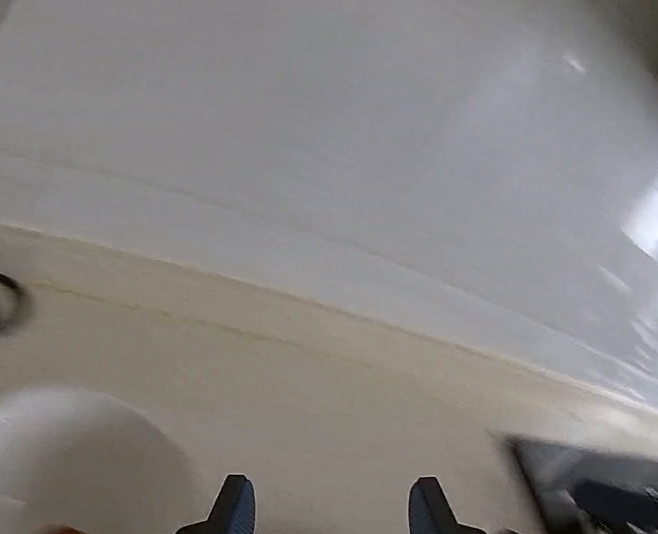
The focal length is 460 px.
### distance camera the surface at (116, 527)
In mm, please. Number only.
173

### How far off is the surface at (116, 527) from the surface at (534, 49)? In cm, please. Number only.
42.6

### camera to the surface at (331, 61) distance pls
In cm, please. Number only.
29.6

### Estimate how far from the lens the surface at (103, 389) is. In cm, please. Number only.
25.9

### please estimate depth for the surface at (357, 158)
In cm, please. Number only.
33.7

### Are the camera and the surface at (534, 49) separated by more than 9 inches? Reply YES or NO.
YES

